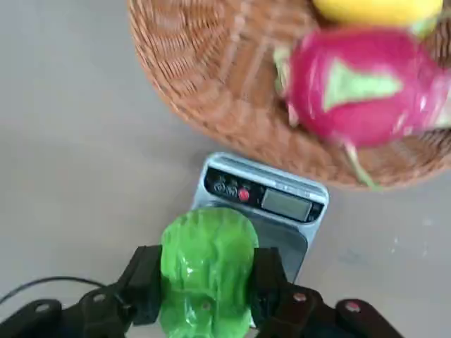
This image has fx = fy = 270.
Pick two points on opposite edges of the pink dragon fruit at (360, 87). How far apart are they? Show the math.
True size ≈ 10.4 cm
Edges: (316, 32), (400, 137)
Size in pixels = √((400 − 316)² + (137 − 32)²) = 134 px
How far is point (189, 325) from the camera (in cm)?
11.5
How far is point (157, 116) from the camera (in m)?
0.32
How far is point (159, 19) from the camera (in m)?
0.25
